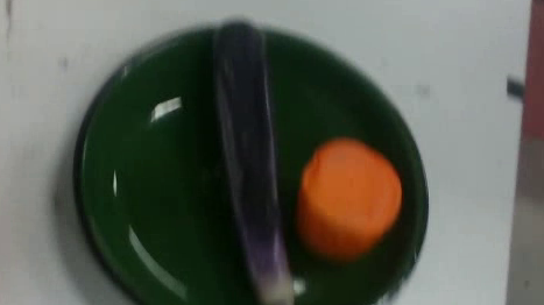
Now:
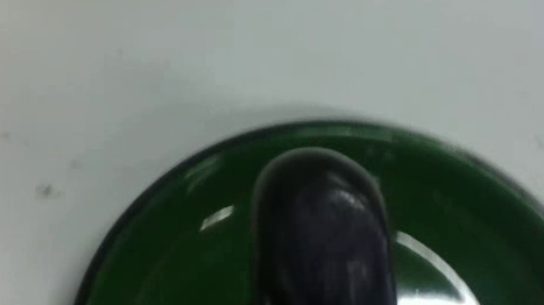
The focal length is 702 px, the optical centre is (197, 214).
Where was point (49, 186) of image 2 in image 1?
[66, 60]
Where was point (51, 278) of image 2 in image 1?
[64, 115]
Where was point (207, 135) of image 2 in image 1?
[174, 41]
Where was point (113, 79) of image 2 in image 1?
[113, 1]
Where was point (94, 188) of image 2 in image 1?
[96, 64]
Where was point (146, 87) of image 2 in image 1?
[134, 8]
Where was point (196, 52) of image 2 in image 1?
out of view
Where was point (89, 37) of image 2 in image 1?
out of view
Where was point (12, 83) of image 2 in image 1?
out of view
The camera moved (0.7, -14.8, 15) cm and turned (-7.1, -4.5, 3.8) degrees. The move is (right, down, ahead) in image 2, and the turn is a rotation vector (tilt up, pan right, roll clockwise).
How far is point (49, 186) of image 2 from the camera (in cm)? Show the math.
In image 1: (66, 60)
Lens distortion: small
With the camera's turn undone = (66, 60) rotated by (7.1, 4.5, -3.8) degrees = (106, -24)
Shift in y = -24 - 186 = -210 px
Pixels from centre = -24 - 214 = -238 px
Depth = (focal length * move down - pixels from centre * move ahead) / shift = (702 * (-14.8) - (-238) * 15) / (-210) = (-10389.6 - (-3570)) / (-210) = -6819.6 / (-210) = 32.5 cm
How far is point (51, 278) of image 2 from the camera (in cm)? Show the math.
In image 1: (64, 115)
Lens distortion: small
With the camera's turn undone = (64, 115) rotated by (7.1, 4.5, -3.8) degrees = (109, 33)
Shift in y = 33 - 278 = -245 px
Pixels from centre = 33 - 214 = -181 px
Depth = (focal length * move down - pixels from centre * move ahead) / shift = (702 * (-14.8) - (-181) * 15) / (-245) = (-10389.6 - (-2715)) / (-245) = -7674.6 / (-245) = 31.3 cm
